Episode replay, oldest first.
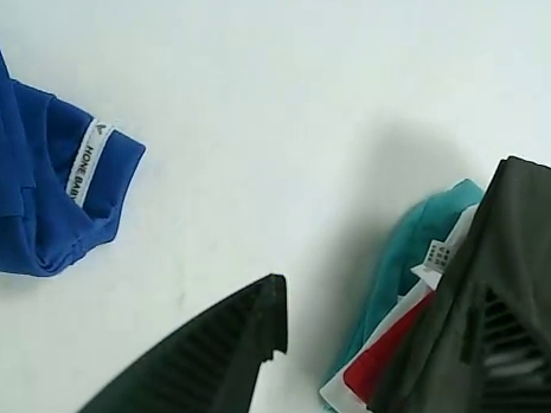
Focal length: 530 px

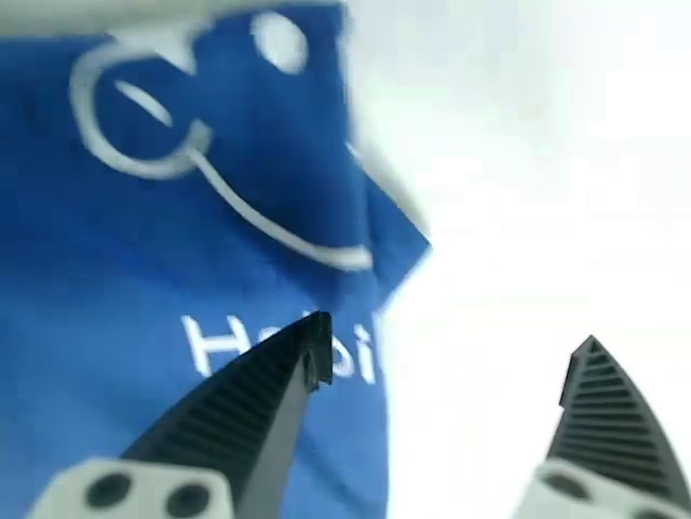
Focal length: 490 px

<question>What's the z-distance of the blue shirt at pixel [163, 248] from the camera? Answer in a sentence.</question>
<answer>Its depth is about 15.3 cm.</answer>
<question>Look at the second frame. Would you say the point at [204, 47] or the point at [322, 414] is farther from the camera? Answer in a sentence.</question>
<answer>My answer is the point at [322, 414].</answer>
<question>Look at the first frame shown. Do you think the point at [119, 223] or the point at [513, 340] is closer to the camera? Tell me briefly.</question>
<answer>Going with the point at [513, 340].</answer>
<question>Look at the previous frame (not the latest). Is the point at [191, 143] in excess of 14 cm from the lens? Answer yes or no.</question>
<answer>Yes.</answer>
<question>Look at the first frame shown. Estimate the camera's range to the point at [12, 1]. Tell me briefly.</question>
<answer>Looks like 28.8 cm.</answer>
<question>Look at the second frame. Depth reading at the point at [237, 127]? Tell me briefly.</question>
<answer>14.4 cm from the camera.</answer>
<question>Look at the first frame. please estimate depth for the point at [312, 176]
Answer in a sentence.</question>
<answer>Its depth is about 30.3 cm.</answer>
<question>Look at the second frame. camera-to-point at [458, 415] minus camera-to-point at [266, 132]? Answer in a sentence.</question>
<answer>It's 4.3 cm farther away.</answer>
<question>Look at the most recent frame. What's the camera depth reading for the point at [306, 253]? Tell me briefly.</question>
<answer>15.9 cm or so.</answer>
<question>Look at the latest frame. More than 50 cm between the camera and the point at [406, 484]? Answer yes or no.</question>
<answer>No.</answer>
